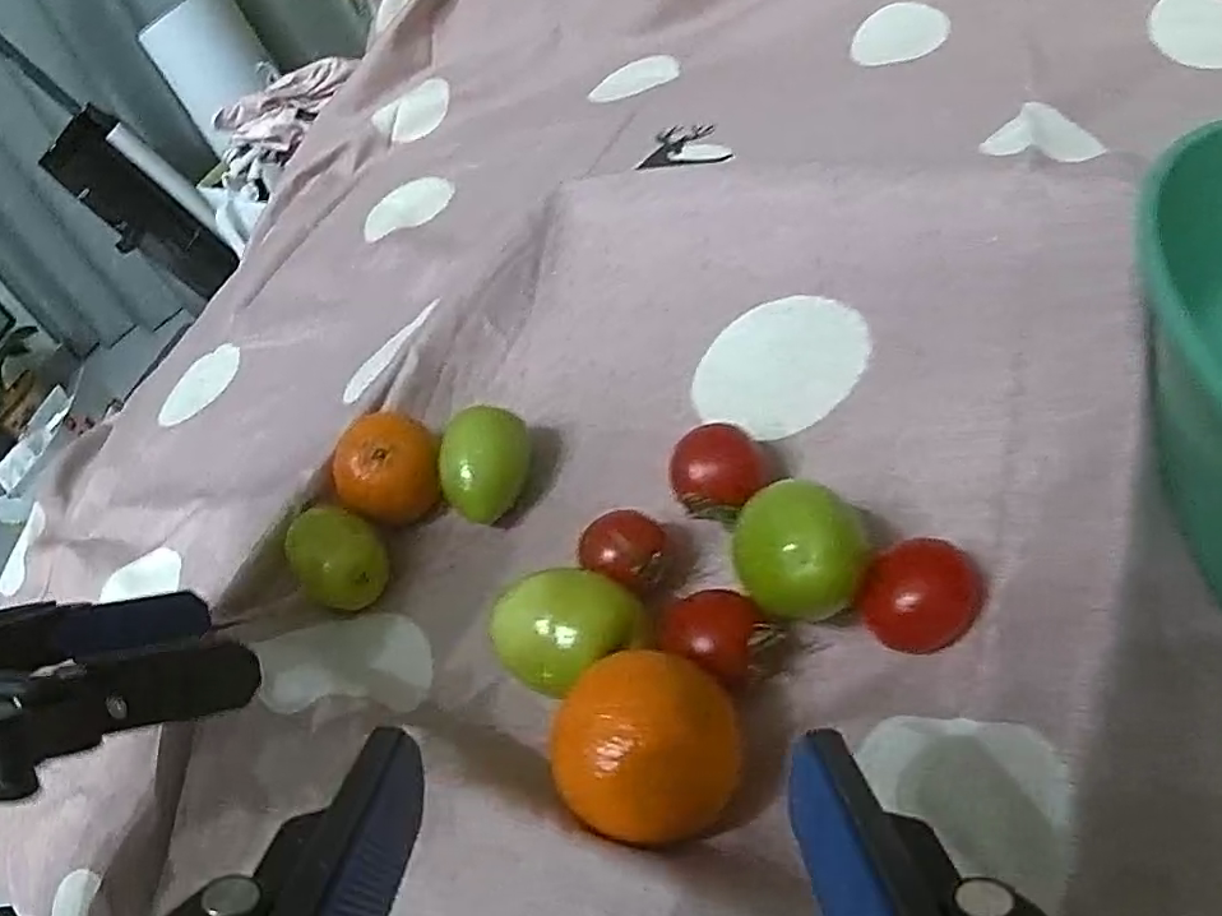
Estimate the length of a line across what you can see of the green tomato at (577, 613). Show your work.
Real span ≈ 4.0 cm
Edge pixels: (502, 663), (621, 586)
Apparent span = √((621 - 502)² + (663 - 586)²) = 142 px
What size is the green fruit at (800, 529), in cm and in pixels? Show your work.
Real span ≈ 3.5 cm
Edge pixels: (800, 480), (800, 620)
Apparent span = 620 - 480 = 140 px
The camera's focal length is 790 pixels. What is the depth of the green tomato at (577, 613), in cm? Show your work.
Distance = focal length × real span / apparent span = 790 × 4.0 / 142 = 22.3 cm
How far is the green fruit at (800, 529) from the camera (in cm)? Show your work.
Distance = focal length × real span / apparent span = 790 × 3.5 / 140 = 19.8 cm
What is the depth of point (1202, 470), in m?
0.138
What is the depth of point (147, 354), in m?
1.805
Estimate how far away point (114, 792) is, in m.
0.266
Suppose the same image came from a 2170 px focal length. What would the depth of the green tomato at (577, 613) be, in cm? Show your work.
Distance = focal length × real span / apparent span = 2170 × 4.0 / 142 = 61.1 cm
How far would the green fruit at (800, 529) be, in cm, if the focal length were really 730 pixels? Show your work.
Distance = focal length × real span / apparent span = 730 × 3.5 / 140 = 18.2 cm
